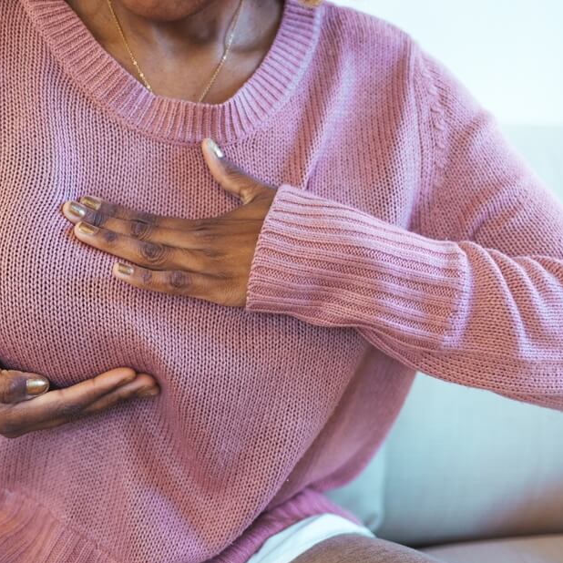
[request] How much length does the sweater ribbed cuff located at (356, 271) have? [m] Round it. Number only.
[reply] 0.17
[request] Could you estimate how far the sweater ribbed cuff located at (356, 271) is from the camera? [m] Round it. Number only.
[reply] 0.92
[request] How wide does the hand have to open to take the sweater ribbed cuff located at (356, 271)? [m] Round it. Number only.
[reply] 0.09
